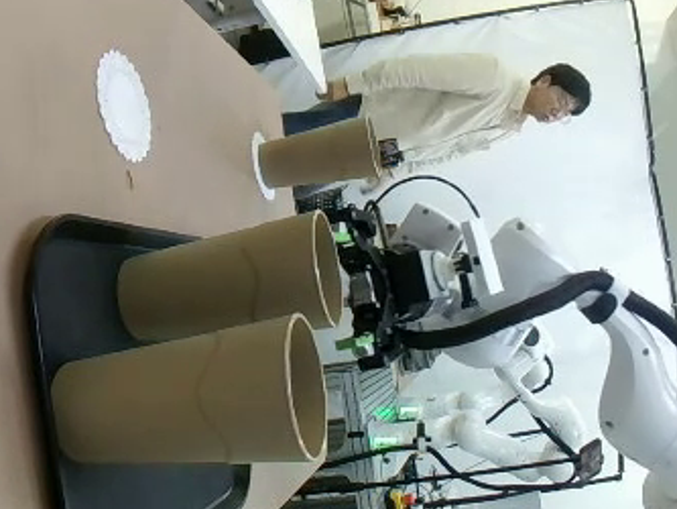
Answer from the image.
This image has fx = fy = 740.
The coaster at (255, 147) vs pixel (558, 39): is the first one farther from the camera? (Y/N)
N
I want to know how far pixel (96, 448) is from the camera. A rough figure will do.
0.4m
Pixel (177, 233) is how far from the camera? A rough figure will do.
0.6m
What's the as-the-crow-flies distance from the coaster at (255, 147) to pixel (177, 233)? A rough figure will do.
0.4m
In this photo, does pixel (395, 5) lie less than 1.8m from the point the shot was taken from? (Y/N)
N
